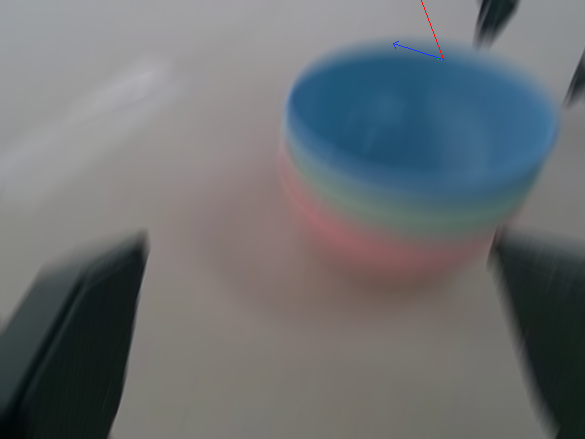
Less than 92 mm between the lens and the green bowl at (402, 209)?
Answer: no
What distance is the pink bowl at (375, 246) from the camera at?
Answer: Roughly 233 mm.
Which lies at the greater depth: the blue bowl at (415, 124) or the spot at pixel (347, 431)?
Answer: The blue bowl at (415, 124) is the farther one.
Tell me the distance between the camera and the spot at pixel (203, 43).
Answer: 458 mm from the camera.
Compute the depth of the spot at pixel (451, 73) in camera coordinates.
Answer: Estimated at 283 mm.
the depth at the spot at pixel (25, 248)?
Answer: The depth is 283 mm.
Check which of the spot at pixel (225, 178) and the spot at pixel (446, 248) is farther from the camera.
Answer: The spot at pixel (225, 178) sits farther back.
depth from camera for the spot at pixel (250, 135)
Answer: I'd estimate 366 mm.
